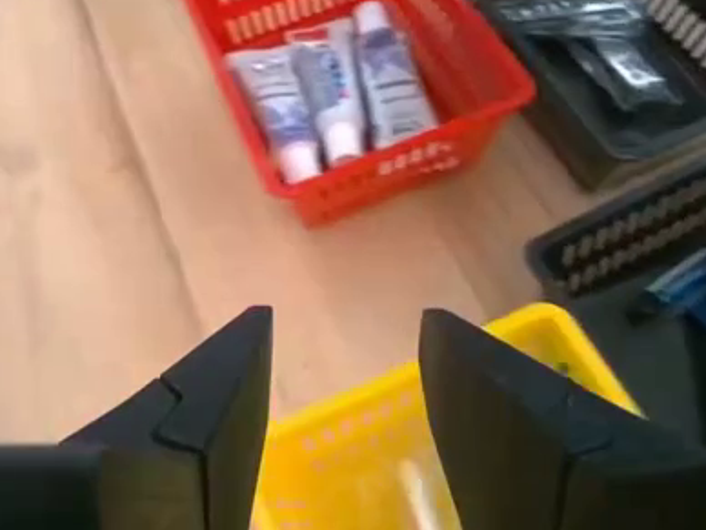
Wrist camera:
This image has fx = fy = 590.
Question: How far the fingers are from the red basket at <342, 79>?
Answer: 20.9 centimetres

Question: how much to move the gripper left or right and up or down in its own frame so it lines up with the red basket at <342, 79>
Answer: right 0.9 centimetres and up 2.0 centimetres

